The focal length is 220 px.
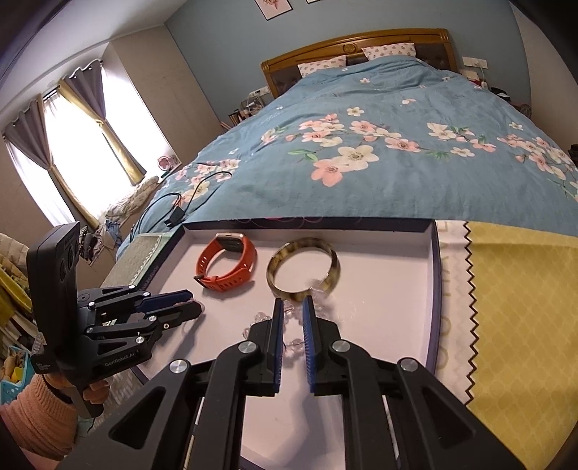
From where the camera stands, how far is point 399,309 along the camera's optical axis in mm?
136

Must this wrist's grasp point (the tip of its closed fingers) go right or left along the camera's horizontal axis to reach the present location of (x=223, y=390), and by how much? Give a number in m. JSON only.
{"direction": "left", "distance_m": 0.020}

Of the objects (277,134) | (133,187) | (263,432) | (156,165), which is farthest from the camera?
(156,165)

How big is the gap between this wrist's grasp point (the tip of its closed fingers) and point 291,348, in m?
0.037

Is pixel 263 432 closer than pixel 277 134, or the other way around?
pixel 263 432

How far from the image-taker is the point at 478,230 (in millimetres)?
132

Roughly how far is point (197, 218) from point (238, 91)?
93.39 inches

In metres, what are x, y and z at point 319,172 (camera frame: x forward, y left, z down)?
(0.401, -0.055, -0.148)

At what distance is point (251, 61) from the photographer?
1678mm

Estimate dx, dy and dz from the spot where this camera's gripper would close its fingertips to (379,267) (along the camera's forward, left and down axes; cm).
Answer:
(3.5, -6.9, -2.3)

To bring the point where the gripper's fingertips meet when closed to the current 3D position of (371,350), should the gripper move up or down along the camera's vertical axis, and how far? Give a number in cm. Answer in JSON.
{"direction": "down", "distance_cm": 2.8}

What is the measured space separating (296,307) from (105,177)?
8.621 feet

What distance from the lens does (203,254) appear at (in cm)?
23.5

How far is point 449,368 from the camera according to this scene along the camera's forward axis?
0.313ft

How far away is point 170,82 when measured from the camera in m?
1.722

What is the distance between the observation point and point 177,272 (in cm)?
26.5

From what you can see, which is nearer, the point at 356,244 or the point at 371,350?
the point at 371,350

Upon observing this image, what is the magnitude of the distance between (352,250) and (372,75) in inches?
63.36

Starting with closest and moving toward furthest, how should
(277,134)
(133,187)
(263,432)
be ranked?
(263,432) < (277,134) < (133,187)

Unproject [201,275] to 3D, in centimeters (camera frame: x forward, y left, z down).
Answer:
(21.2, 9.0, 2.5)

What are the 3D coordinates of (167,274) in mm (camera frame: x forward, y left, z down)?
(265, 165, 32)

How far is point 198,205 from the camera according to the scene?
66.4cm

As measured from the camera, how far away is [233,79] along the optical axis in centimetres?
191.7

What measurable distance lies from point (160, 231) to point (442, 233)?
764 millimetres

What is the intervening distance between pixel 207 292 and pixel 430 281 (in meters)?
0.204

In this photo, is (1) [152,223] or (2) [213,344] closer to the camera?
(2) [213,344]

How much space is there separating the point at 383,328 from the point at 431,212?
0.752 ft
